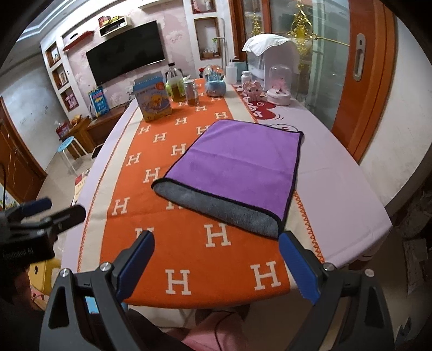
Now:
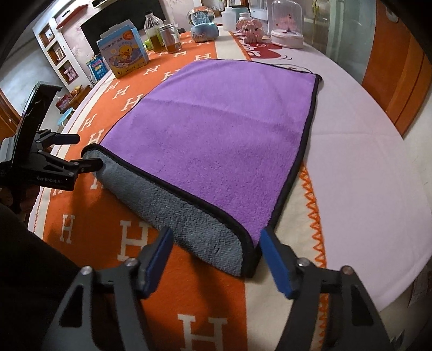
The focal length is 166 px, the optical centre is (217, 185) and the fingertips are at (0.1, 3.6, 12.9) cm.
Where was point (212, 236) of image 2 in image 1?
[264, 221]
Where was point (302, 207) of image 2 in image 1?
[297, 208]
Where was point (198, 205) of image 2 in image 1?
[255, 209]
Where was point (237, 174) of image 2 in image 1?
[267, 196]
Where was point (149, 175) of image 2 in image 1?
[224, 198]
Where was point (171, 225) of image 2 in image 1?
[244, 219]
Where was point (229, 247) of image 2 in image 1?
[272, 224]
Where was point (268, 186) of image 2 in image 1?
[281, 200]
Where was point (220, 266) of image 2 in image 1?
[268, 234]
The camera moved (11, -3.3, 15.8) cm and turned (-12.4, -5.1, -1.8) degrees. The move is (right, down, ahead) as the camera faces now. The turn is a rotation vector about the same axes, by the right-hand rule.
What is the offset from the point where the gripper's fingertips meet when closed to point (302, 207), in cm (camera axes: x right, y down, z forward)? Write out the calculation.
In image 1: (297, 208)
Lens distortion: too large to triangulate
Depth ≈ 13.6 cm
Right of the camera ≈ 7.8 cm
Down from the camera ≈ 2.0 cm
From the fingertips = (right, down, depth) - fingertips = (7.8, 2.0, 13.6) - (0.1, 3.6, 12.9) = (7.7, -1.6, 0.7) cm
Between the fingers? no
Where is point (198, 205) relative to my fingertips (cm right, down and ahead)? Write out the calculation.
In image 1: (255, 209)
Lens distortion: small
Without the rotation = (255, 209) rotated by (12.4, 5.1, 1.8) degrees = (270, 174)
Parallax in x = 270 - 198 = 72 px
Pixels from centre = 270 - 217 = 53 px
Depth = (focal length * move right - pixels from centre * move ahead) / parallax = (166 * 11 - 53 * 15.8) / 72 = (1826 - 837.4) / 72 = 988.6 / 72 = 13.7 cm
Right of the camera = (x - centre x) * depth / focal length = (198 - 217) * 13.7 / 166 = -1.6 cm
Down from the camera = (y - centre y) * depth / focal length = (205 - 185) * 13.7 / 166 = 1.7 cm
From the fingertips = (right, down, depth) - fingertips = (-1.6, 1.7, 13.7) - (0.1, 3.6, 12.9) = (-1.7, -1.9, 0.8) cm
Between the fingers? maybe
